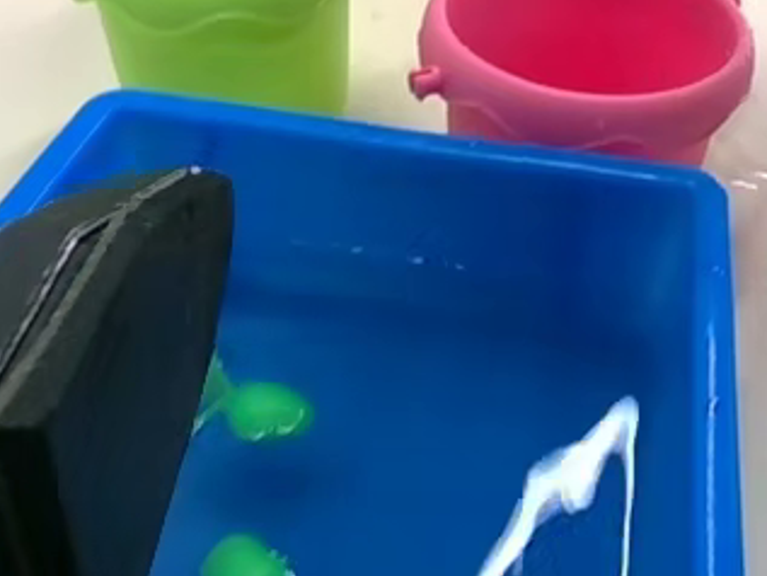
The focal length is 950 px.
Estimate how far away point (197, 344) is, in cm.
8.6
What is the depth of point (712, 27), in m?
0.336
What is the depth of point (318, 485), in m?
0.242
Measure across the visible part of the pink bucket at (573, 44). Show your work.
Physical size ≈ 10.5 cm
Opposite edges: (424, 24), (752, 68)
Size in pixels = √((752 − 424)² + (68 − 24)²) = 331 px
